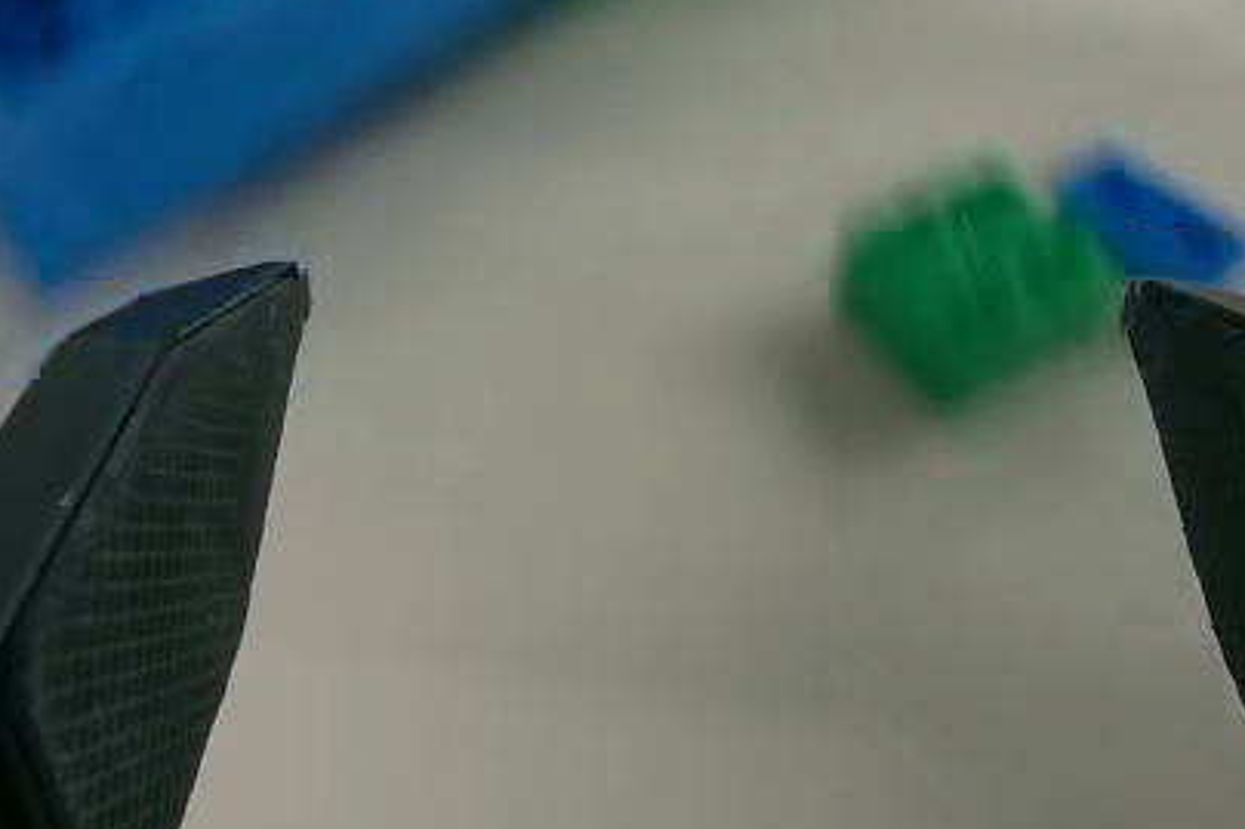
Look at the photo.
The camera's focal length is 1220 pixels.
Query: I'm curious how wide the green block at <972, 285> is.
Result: approx. 1.5 in
